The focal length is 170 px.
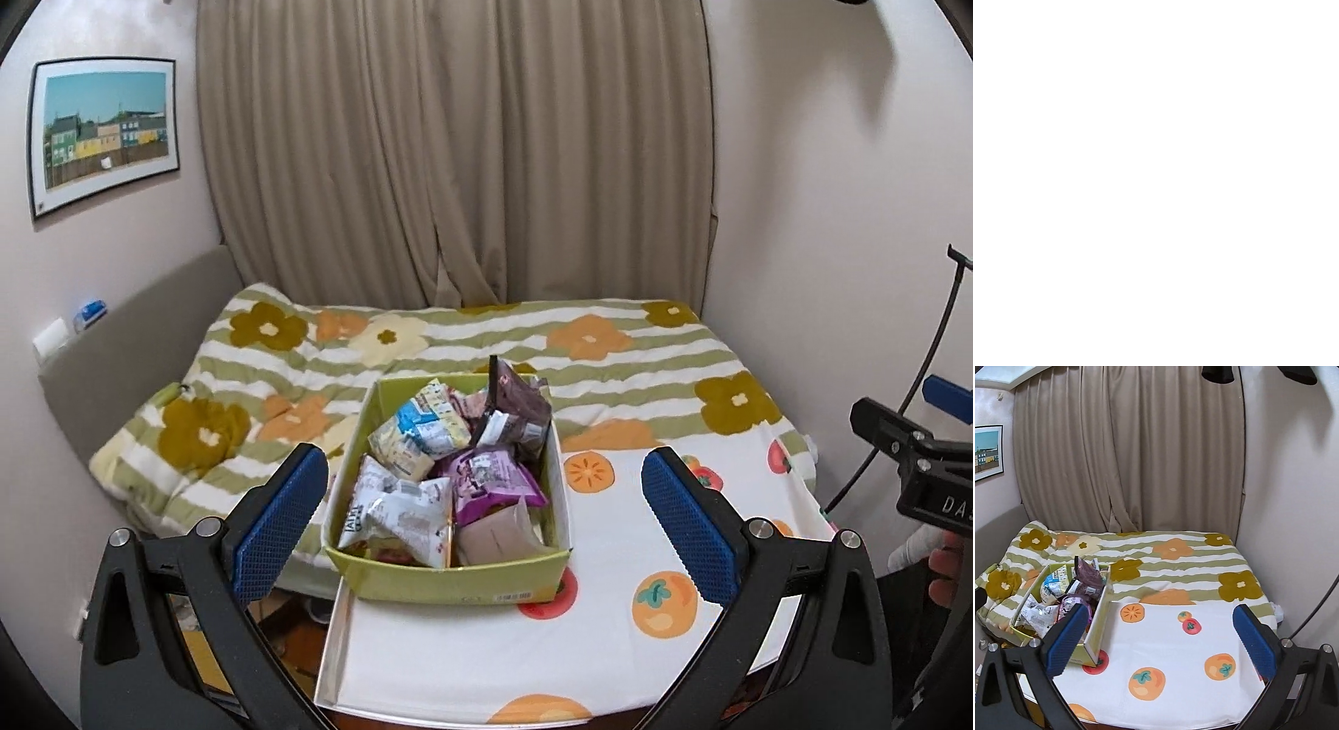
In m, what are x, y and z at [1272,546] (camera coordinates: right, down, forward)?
(0.754, -0.019, 0.940)

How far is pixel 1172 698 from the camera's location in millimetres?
278

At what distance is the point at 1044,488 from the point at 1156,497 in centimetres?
109.7

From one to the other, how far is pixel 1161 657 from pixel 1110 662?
140mm

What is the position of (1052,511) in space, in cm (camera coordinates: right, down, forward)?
(-104.6, -38.2, 146.5)

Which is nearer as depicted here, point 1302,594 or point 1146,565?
point 1302,594

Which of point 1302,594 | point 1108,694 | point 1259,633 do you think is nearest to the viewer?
point 1259,633

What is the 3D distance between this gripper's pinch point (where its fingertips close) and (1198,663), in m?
0.36

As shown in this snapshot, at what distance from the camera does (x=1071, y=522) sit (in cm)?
156.4

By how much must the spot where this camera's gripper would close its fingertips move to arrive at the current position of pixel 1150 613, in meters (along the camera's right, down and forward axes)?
(-0.023, 0.168, 0.399)

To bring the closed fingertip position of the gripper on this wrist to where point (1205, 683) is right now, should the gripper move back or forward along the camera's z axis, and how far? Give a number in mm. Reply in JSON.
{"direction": "forward", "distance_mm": 181}

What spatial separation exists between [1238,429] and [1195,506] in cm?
83.4

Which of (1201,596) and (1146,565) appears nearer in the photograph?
(1201,596)

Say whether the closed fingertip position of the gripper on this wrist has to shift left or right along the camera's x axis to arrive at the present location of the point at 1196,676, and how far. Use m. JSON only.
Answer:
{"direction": "right", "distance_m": 0.095}

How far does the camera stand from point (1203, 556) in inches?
44.92

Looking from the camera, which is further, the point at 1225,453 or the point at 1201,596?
the point at 1225,453

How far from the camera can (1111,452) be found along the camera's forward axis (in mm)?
1187

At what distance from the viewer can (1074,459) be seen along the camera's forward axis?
1235 millimetres

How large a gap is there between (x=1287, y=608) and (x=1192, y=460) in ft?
4.26

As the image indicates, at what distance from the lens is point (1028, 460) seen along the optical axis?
1.14 metres

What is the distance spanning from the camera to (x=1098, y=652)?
37.3 cm

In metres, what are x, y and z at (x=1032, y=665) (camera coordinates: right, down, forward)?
(-0.056, 0.051, 0.047)

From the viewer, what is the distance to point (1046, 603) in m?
0.40

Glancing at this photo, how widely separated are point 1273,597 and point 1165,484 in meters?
1.18

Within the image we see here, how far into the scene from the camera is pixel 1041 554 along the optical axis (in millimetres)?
1084

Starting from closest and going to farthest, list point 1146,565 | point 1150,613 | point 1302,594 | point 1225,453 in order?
point 1150,613, point 1302,594, point 1146,565, point 1225,453

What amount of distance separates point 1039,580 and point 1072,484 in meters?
1.19
